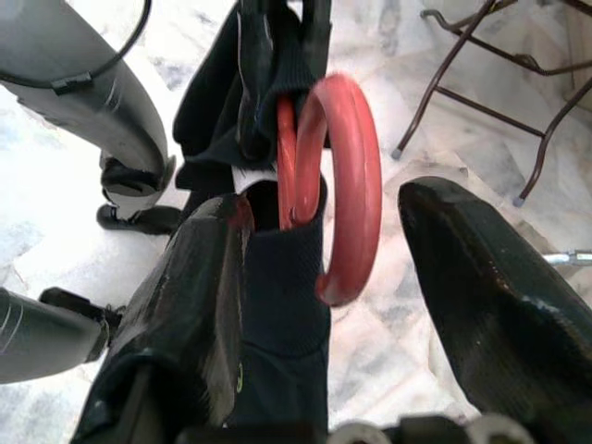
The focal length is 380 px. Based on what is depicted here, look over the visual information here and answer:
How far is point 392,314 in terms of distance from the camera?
0.929m

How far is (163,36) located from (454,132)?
2.841 ft

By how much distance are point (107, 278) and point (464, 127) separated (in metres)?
1.064

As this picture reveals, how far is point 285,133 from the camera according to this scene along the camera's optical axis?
0.112 metres

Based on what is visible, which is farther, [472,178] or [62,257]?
[472,178]

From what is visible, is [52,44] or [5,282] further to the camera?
[5,282]

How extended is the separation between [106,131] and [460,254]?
0.383 m

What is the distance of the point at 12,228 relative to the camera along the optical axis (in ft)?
2.453

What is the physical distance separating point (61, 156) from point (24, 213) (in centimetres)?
14.2

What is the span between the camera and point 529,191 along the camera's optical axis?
1.073 meters

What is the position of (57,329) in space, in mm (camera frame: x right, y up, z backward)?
(-236, -111, -368)

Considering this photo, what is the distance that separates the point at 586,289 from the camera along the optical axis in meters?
1.109

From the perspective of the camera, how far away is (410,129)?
3.313 feet

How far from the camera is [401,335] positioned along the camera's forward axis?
921mm

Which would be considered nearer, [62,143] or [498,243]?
[498,243]

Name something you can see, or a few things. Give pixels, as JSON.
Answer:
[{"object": "red hanger", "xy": [346, 185]}]

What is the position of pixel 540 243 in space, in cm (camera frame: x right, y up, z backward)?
(73.3, -7.6, -110.0)

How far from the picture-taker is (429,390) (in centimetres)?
90.2
